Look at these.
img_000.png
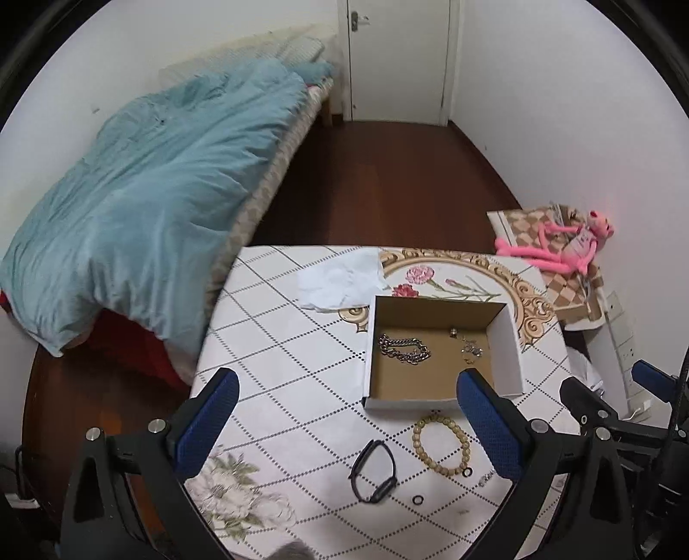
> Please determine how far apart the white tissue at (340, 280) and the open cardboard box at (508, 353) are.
0.26 m
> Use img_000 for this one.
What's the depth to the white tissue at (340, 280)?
0.40 m
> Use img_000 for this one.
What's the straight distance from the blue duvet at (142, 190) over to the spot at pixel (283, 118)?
0.53 m
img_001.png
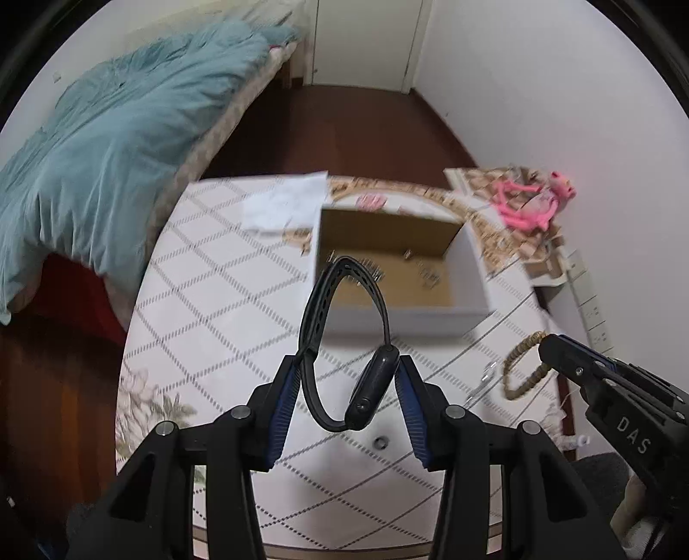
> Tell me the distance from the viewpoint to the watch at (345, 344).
0.27 m
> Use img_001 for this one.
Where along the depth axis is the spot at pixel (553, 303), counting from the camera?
0.75 m
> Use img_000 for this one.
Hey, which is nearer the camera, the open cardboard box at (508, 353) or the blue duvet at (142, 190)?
The open cardboard box
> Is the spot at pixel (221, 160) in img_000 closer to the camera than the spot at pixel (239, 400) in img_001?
Nope
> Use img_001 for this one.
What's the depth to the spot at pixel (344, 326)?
0.25 m
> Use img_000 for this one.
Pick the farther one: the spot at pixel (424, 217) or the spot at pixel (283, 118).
The spot at pixel (424, 217)
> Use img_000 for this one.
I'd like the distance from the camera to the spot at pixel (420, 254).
0.43 m
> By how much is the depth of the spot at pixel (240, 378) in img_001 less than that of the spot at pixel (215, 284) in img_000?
0.19 m
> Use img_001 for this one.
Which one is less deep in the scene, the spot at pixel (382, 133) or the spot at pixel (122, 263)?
The spot at pixel (122, 263)
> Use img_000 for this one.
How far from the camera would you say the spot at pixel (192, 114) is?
0.89 m
